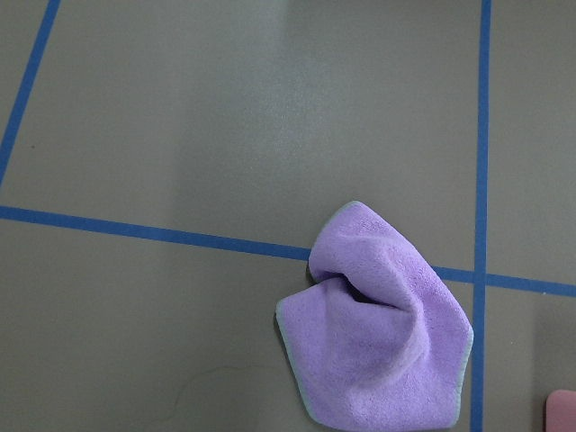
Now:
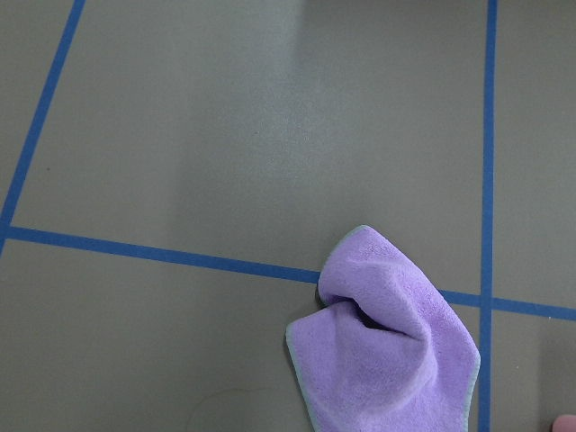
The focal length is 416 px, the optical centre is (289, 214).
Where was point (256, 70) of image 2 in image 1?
[244, 45]
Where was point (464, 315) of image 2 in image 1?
[458, 291]
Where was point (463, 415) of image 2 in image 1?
[456, 390]
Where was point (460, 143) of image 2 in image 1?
[454, 118]
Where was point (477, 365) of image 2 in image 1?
[470, 341]
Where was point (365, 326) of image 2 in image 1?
[355, 300]
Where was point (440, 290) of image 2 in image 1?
[433, 266]
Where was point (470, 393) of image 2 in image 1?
[463, 369]
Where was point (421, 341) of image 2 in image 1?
[410, 312]
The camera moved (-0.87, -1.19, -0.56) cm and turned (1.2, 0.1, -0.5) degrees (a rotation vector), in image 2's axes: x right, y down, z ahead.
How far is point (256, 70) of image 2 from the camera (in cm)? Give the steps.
Match in image 1: (244, 45)
Lens distortion: small
With the camera's turn undone = (244, 45) rotated by (-1.2, -0.1, 0.5) degrees = (245, 55)
Disparity in y = 55 - 70 = -15 px
Pixels from centre = 55 - 214 = -159 px
Depth = (focal length * move down - pixels from centre * move ahead) / disparity = (416 * (-1.19) - (-159) * (-0.56)) / (-15) = (-495.04 - 89.04) / (-15) = -584.08 / (-15) = 38.9 cm
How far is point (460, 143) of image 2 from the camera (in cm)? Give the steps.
Match in image 1: (454, 118)
Lens distortion: small
With the camera's turn undone = (454, 118) rotated by (-1.2, -0.1, 0.5) degrees = (453, 129)
Disparity in y = 129 - 143 = -14 px
Pixels from centre = 129 - 214 = -85 px
Depth = (focal length * move down - pixels from centre * move ahead) / disparity = (416 * (-1.19) - (-85) * (-0.56)) / (-14) = (-495.04 - 47.6) / (-14) = -542.64 / (-14) = 38.8 cm
